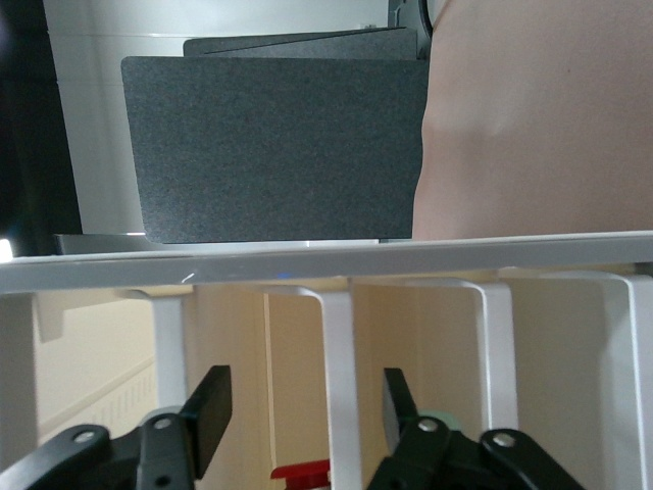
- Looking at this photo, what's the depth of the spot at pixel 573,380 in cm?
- Its depth is about 20.3 centimetres.
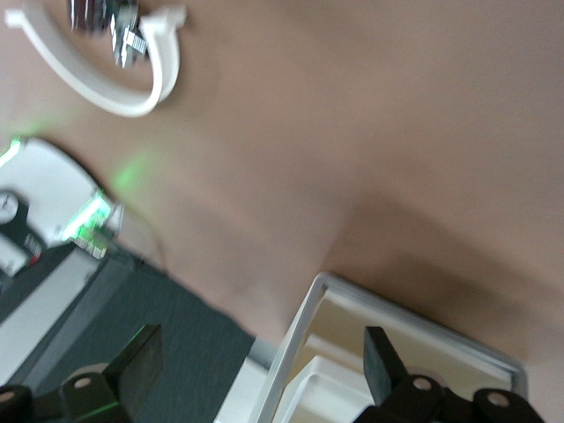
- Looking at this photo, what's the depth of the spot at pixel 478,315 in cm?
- Its depth is about 38.1 centimetres.
